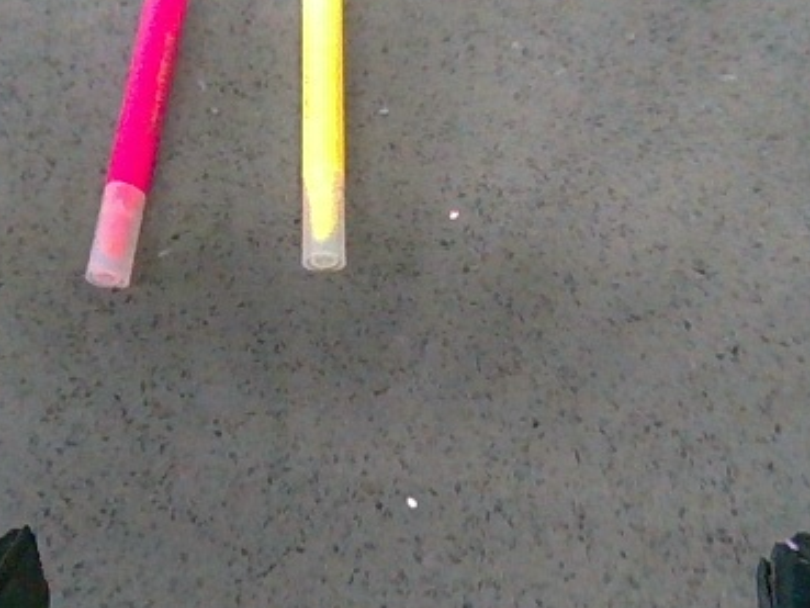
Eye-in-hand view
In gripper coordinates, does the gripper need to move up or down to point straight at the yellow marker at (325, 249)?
Move down.
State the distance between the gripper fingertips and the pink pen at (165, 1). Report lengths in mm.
I estimate 294 millimetres.
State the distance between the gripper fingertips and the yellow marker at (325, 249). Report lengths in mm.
I estimate 208 millimetres.
